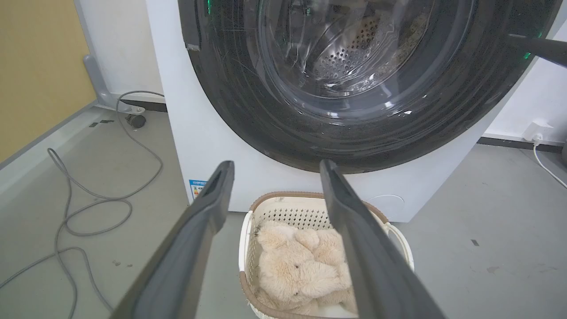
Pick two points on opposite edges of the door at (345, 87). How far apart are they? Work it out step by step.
Actual span ≈ 47.4 cm
Edges: (201, 87), (513, 87)
Span in the image = 513 − 201 = 312 px
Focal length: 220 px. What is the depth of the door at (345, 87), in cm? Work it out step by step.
Depth = focal length × actual span ÷ span in the image = 220 × 47.4 ÷ 312 = 33.4 cm
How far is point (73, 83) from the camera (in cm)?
72.6
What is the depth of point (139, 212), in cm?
57.7
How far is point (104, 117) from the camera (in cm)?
89.1
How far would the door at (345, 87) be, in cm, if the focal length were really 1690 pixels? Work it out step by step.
Depth = focal length × actual span ÷ span in the image = 1690 × 47.4 ÷ 312 = 256.8 cm
